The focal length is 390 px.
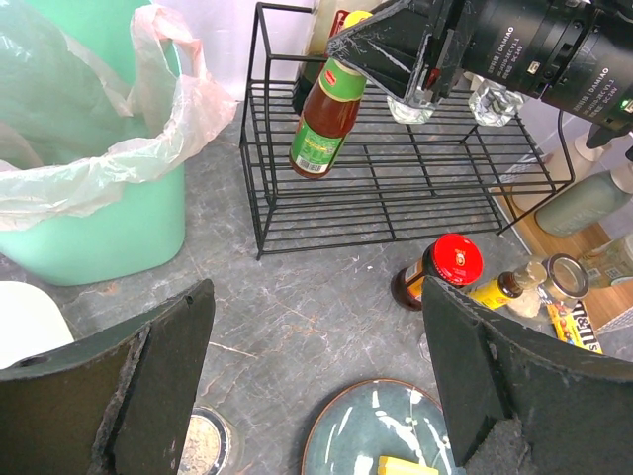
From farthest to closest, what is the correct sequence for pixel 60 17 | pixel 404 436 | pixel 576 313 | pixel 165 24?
pixel 576 313
pixel 404 436
pixel 60 17
pixel 165 24

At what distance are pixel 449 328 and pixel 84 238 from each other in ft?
1.186

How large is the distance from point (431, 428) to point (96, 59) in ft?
1.856

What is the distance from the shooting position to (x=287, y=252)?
56.3 cm

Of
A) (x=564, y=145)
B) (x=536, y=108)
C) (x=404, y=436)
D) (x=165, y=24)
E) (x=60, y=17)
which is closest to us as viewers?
(x=165, y=24)

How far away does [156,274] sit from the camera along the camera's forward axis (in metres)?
0.503

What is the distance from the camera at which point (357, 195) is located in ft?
2.102

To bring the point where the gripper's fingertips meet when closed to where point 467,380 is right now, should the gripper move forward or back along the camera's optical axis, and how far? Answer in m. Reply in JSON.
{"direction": "back", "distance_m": 0.047}

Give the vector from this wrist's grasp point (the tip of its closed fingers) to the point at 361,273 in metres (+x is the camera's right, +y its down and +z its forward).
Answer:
(0.060, 0.033, 0.431)

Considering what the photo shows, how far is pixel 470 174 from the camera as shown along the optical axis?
72.4cm

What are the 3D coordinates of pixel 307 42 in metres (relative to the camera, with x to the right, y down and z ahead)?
(-0.017, -0.214, 0.420)

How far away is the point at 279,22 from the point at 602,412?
0.666 metres

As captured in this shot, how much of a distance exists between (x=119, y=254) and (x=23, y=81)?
0.195 meters

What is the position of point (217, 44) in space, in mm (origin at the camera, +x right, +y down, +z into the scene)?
(-162, -298, 590)

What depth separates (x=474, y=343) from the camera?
9.8cm

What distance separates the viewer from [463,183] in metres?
0.713

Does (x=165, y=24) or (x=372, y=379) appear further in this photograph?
(x=372, y=379)

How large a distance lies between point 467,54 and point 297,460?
1.467 feet

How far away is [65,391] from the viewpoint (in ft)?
0.205

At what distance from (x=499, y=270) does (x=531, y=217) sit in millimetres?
137

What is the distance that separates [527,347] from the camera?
0.081m

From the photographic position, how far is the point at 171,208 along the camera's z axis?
401 mm

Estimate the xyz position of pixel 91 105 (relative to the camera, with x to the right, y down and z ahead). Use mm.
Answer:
(-252, -145, 418)

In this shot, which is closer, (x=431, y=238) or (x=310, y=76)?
(x=310, y=76)

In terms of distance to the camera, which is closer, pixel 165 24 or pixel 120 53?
pixel 165 24

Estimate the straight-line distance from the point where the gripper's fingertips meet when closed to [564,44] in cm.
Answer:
20.5

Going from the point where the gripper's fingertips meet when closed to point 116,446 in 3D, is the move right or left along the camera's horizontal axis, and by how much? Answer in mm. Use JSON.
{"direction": "left", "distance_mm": 39}
